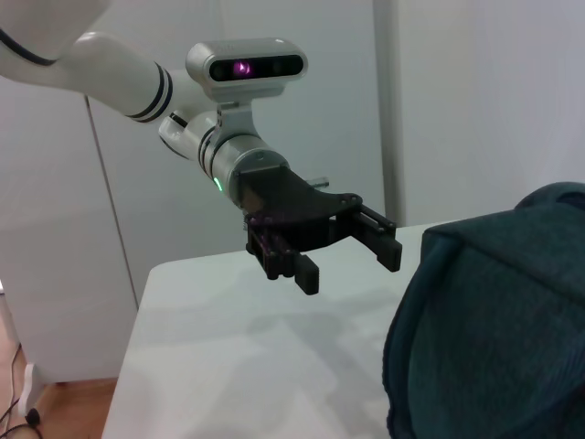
Q1. Give me the depth of the point at (214,31).
Options: 132 cm | 287 cm | 1367 cm | 627 cm
A1. 132 cm

Q2. How much more distant than the point at (482,167) is the point at (113,257)?
Options: 84 cm | 50 cm
A2. 50 cm

Q3. The point at (15,347) vs the point at (66,128): how much deeper into the scene is the first?
Options: 142 cm | 41 cm | 76 cm | 22 cm
A3. 41 cm

